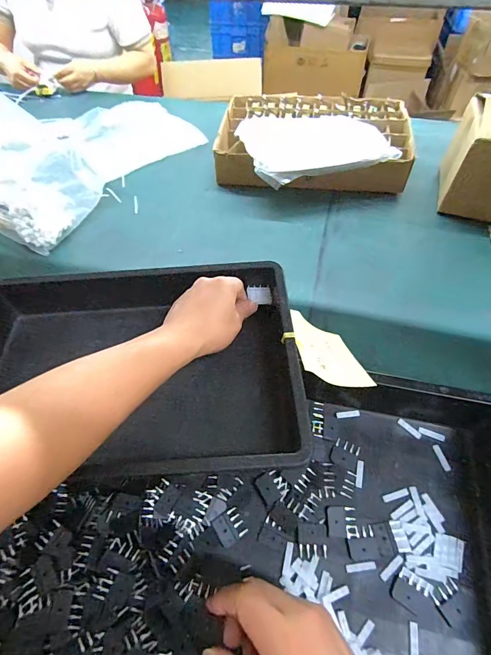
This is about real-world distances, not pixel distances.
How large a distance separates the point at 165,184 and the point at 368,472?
2.245ft

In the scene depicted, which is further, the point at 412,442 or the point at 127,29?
the point at 127,29

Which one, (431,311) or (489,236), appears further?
(489,236)

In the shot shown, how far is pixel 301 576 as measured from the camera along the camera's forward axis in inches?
14.62

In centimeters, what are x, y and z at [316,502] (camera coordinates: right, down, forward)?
(7.9, 19.4, 40.7)

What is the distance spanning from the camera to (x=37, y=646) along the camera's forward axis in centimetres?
33.8

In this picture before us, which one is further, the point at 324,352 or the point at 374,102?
the point at 374,102

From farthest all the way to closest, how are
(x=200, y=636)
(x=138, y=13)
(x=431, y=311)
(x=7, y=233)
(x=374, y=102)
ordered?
(x=138, y=13)
(x=374, y=102)
(x=7, y=233)
(x=431, y=311)
(x=200, y=636)

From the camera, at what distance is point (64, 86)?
1.07m

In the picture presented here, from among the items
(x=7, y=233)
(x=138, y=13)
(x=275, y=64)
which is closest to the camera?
(x=7, y=233)

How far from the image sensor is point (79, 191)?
2.374ft

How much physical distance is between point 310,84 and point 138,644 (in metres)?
2.72

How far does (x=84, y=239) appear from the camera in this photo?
68.6cm

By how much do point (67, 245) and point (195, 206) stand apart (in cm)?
26.3

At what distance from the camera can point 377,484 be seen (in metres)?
0.42

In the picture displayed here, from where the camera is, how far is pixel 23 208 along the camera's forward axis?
0.66 metres

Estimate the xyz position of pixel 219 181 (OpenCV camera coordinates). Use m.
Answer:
(-0.057, -0.312, 0.766)

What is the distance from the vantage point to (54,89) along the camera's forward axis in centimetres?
108.4

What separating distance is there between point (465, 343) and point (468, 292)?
0.13 m

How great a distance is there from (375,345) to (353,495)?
21.3 cm

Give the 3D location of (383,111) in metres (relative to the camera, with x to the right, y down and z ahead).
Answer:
(0.314, -0.491, 0.815)

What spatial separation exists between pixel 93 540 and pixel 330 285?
476 millimetres

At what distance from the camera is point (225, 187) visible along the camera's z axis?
0.78m
